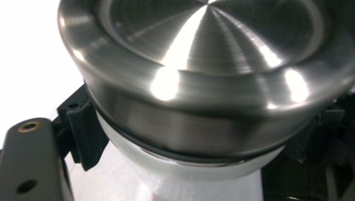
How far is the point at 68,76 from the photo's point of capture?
0.257m

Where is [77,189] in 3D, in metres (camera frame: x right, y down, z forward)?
(-0.099, 0.088, 0.177)

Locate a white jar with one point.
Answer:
[197,176]

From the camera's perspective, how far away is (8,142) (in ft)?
0.201

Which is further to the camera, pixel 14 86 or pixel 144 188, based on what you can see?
pixel 14 86

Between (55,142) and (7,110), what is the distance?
0.221m

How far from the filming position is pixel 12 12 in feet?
1.074

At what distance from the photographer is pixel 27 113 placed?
21.6 cm

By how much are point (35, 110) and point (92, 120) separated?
195 millimetres

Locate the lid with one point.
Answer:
[201,63]

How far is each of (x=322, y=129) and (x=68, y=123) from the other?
0.103 metres

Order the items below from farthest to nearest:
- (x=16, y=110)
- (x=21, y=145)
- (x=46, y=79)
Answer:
(x=46, y=79) → (x=16, y=110) → (x=21, y=145)

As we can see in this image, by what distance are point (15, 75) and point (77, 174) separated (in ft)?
0.566

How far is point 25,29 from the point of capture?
1.004 feet

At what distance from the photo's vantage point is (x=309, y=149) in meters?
0.075

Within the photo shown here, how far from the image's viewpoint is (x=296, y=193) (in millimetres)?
197

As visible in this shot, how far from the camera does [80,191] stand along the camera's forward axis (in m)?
0.177

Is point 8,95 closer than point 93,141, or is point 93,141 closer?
point 93,141

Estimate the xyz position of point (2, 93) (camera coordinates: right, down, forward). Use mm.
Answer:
(-221, -9, 228)
